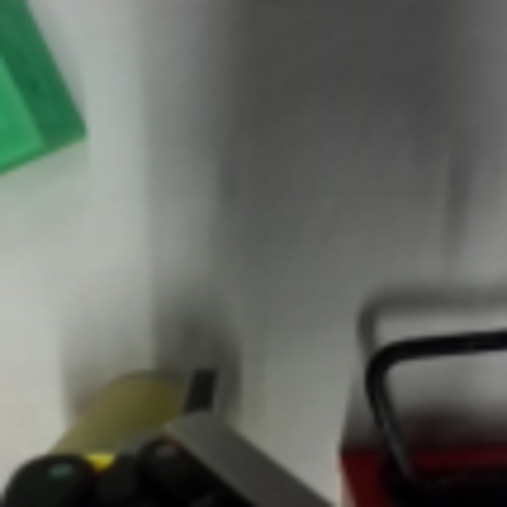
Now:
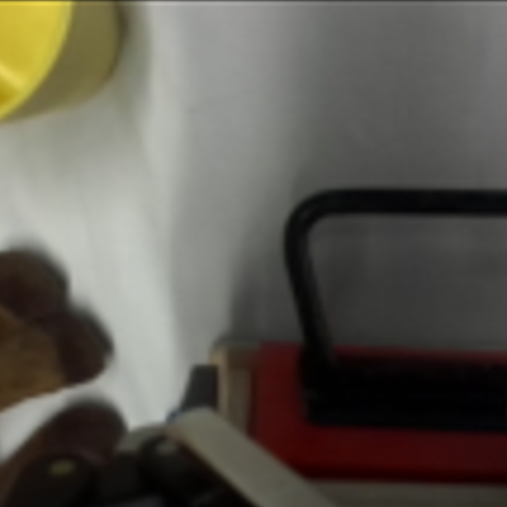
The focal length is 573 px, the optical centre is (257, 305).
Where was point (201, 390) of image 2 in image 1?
on the gripper
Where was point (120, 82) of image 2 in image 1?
hidden
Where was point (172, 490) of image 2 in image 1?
on the gripper
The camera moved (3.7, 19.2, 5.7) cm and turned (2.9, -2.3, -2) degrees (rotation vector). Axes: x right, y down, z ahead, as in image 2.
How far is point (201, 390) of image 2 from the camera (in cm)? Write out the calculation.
Same point in image 1: it moves with the camera, so can't triangulate
Depth by eye ≈ 13.1 cm
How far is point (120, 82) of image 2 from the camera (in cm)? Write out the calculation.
Same point in image 1: hidden, so can't triangulate
Depth by eye ≈ 21.3 cm
